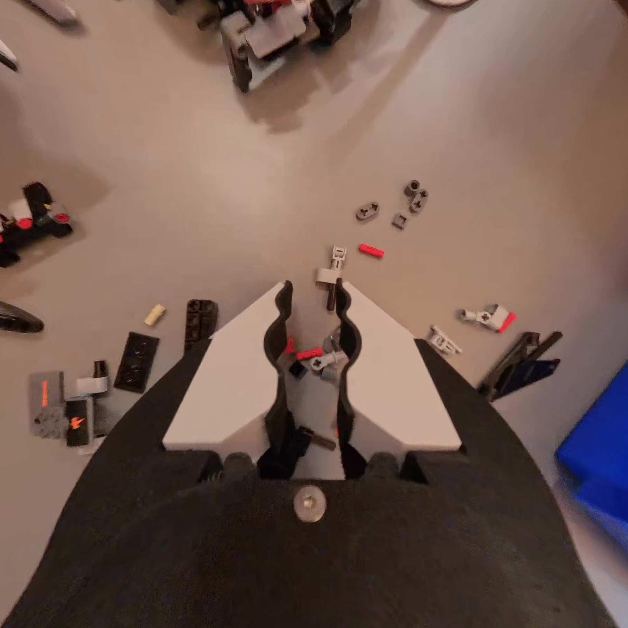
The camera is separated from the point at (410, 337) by 95 millimetres.
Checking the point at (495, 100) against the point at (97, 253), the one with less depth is the point at (97, 253).
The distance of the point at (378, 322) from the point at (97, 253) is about 165 millimetres.
